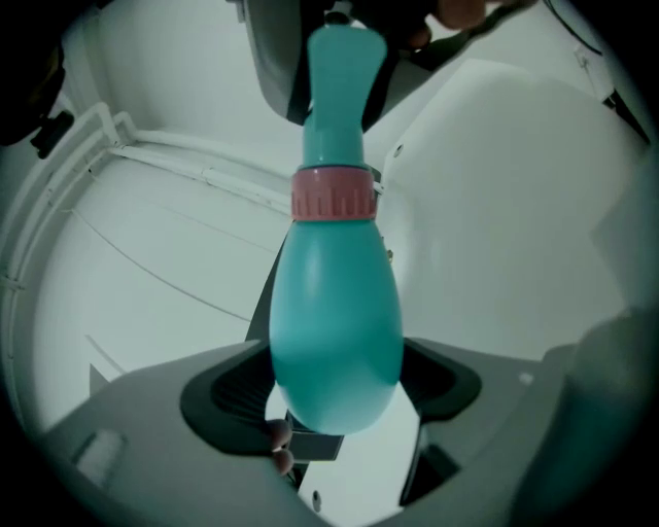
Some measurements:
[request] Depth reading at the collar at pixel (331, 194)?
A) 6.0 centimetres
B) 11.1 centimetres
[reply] A
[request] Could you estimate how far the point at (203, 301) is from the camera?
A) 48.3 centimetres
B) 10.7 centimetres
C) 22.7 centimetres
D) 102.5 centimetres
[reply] A
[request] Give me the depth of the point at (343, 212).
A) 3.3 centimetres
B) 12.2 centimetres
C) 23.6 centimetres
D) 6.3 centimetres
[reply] D
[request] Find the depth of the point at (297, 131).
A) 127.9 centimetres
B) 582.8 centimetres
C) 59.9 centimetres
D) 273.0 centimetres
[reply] C
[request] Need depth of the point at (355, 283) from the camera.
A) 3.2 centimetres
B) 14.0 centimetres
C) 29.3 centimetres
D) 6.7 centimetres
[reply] D
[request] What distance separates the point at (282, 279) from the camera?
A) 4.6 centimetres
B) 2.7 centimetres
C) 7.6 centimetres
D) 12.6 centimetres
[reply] C
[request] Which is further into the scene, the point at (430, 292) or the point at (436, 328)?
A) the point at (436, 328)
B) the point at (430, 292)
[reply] B
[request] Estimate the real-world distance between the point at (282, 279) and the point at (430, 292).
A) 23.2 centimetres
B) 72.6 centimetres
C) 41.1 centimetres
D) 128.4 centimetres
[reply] A
